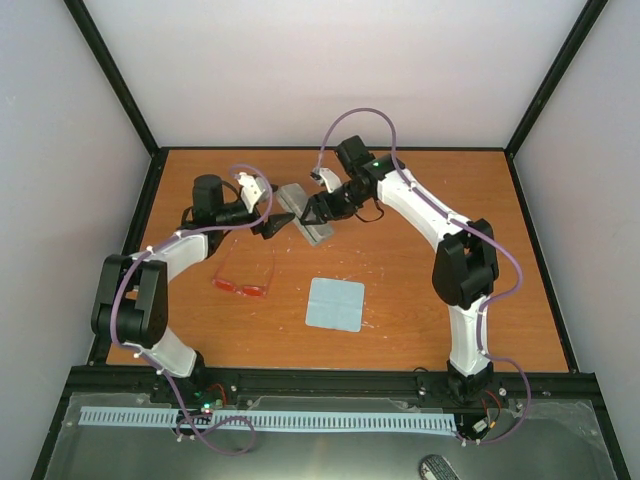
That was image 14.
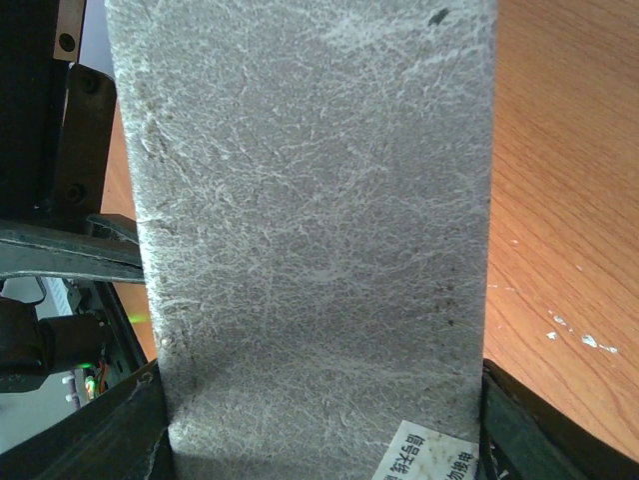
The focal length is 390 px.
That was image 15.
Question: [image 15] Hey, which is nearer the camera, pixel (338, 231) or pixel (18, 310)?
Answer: pixel (338, 231)

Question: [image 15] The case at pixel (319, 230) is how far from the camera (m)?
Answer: 0.069 metres

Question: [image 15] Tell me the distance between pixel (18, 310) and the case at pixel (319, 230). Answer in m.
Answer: 0.447 metres

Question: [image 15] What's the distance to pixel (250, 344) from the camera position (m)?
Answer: 0.074 metres

